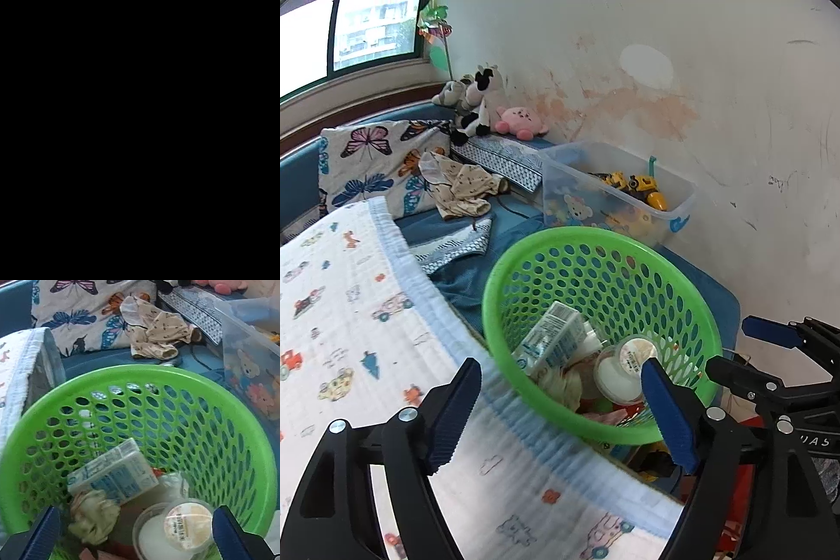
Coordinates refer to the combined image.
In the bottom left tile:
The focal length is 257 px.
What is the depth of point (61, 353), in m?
1.03
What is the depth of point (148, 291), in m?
1.07
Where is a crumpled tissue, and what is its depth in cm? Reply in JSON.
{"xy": [94, 517], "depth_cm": 30.5}
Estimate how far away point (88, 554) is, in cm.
29.0
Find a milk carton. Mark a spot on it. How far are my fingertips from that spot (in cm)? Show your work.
Where the fingertips would meet: pixel (138, 513), depth ≈ 12.9 cm
Milk carton: pixel (113, 476), depth ≈ 32.5 cm
Ahead = object depth - fingertip depth = 32.5 - 12.9 = 19.6 cm
Right of the fingertips ≈ -3.0 cm
Down from the fingertips ≈ 0.7 cm
Straight-line distance = √(ahead² + right² + down²) = √(19.6² + (-3.0)² + 0.7²) = 19.8 cm
